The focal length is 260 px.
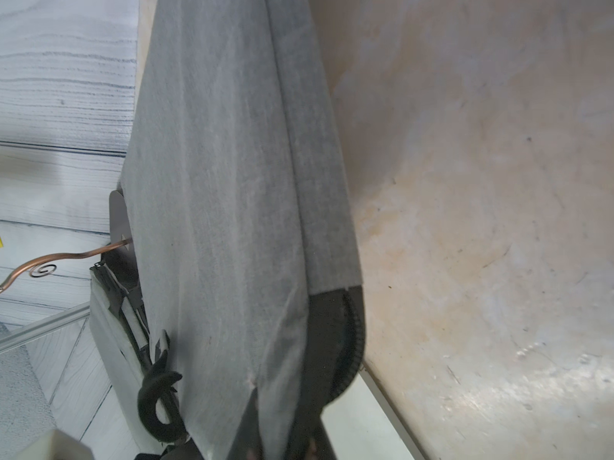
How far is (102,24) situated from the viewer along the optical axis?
0.280 meters

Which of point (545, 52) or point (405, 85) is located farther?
point (405, 85)

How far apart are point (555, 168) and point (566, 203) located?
0.014 meters

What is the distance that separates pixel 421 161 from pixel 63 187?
516mm

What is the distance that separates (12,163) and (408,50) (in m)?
0.492

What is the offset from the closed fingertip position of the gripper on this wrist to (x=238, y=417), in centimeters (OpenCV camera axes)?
(-2.7, 3.6, 3.4)

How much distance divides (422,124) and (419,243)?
0.060 metres

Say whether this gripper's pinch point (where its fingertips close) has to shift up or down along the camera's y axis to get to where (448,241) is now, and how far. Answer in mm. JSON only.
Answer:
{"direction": "up", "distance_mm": 48}

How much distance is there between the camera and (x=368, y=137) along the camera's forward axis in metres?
0.157

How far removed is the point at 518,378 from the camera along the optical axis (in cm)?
14.1

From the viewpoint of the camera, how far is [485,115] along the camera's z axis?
0.408 feet

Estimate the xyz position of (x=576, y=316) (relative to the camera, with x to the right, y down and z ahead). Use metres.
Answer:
(0.115, 0.035, 0.122)

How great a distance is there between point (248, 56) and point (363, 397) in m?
0.217

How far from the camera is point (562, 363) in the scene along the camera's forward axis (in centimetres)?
12.9

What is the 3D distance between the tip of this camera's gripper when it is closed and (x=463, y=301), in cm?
10.9

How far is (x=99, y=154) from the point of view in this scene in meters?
0.382

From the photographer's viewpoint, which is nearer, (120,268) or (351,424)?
(351,424)

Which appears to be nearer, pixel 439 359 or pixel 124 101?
pixel 439 359

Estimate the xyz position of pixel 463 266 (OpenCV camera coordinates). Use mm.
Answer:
(81, 19, 144)

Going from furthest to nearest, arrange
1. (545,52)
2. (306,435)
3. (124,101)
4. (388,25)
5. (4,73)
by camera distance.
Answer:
(124,101) > (4,73) > (388,25) > (545,52) > (306,435)

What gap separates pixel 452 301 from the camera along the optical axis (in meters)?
0.151

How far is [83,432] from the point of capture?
0.534 m

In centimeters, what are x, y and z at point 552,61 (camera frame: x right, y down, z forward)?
(9.1, -5.9, 10.9)

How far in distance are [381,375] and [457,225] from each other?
0.383 feet

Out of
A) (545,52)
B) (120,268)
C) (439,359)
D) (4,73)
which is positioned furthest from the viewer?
(120,268)

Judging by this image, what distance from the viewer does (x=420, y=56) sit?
0.133 metres

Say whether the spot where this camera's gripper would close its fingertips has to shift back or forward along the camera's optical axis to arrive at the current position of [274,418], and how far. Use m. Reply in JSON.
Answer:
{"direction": "back", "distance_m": 0.022}
